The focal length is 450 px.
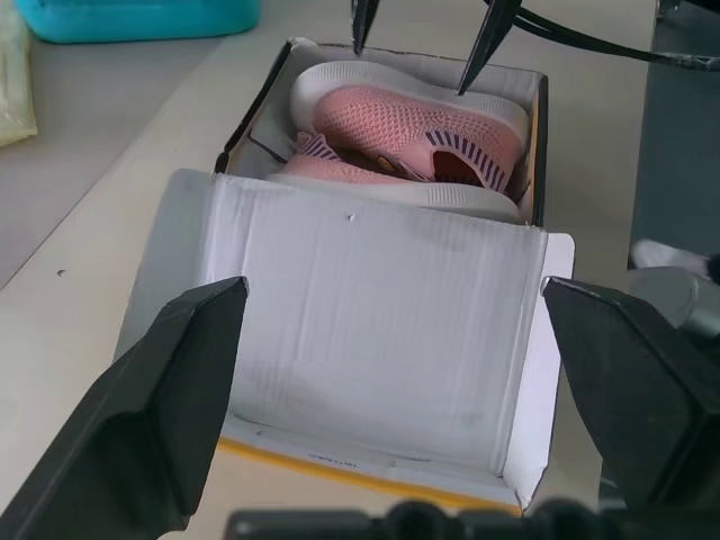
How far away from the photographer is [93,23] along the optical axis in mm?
362

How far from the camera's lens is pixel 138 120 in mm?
340

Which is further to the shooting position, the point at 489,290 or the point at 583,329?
the point at 489,290

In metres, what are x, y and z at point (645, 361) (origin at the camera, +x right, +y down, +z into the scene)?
(0.045, 0.014, 0.069)

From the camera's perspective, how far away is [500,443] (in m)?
0.219

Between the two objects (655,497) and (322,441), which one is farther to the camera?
(322,441)

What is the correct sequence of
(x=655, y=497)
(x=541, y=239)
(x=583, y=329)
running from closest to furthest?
1. (x=655, y=497)
2. (x=583, y=329)
3. (x=541, y=239)

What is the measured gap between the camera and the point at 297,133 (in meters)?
0.300

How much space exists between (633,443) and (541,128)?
0.221 m

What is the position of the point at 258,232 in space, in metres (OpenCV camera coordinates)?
(-0.053, -0.021, 0.229)

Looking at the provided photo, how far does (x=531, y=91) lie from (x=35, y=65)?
1.299 feet

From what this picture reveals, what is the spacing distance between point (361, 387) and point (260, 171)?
0.143 m

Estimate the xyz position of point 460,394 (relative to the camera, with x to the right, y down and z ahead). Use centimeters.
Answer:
(5.0, 6.1, 22.1)

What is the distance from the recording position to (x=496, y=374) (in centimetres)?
21.9

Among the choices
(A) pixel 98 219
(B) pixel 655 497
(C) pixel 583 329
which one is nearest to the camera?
(B) pixel 655 497

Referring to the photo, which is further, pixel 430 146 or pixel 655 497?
pixel 430 146

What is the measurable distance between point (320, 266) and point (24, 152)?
0.261 m

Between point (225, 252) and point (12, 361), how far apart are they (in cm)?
13.8

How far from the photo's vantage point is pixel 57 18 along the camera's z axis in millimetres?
358

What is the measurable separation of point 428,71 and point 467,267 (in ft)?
0.460

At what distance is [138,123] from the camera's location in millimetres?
339

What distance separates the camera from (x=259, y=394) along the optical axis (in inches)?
9.15

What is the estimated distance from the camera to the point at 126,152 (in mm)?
324
